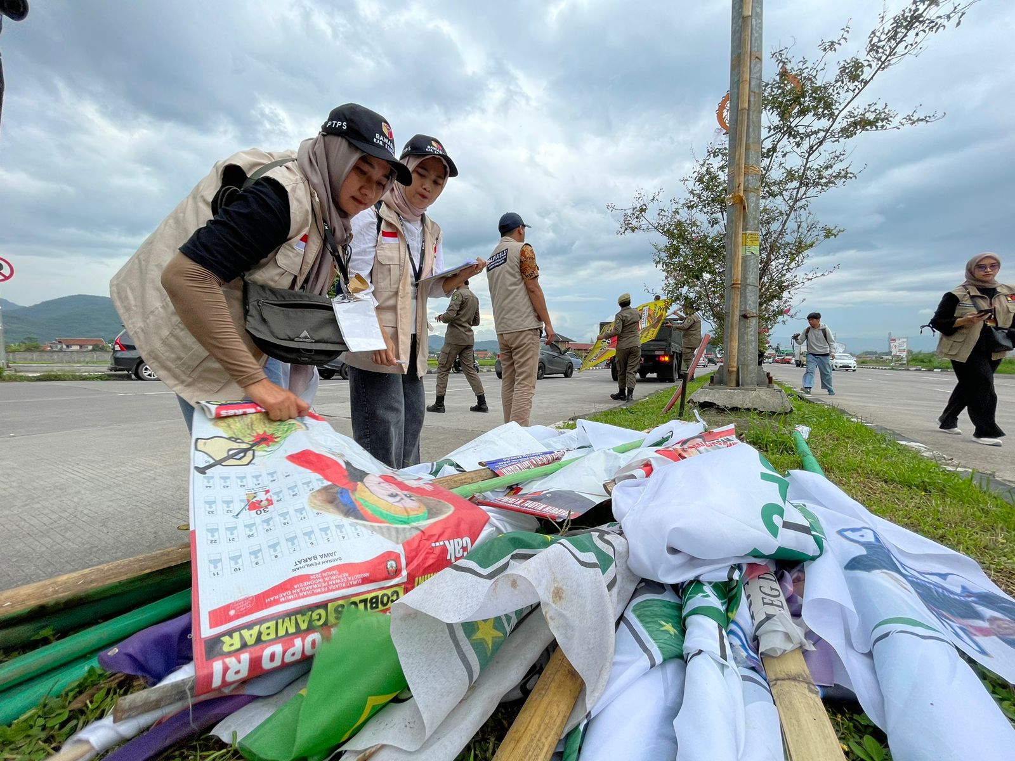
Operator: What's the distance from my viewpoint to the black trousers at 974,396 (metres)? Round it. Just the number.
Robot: 4.54
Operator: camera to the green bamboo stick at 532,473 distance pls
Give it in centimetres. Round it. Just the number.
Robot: 220
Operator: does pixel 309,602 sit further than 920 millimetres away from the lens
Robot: yes
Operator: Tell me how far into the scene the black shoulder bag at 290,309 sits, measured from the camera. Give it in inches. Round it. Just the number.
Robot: 68
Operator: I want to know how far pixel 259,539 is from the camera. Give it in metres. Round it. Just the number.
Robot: 1.26
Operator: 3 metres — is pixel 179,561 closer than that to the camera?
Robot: yes
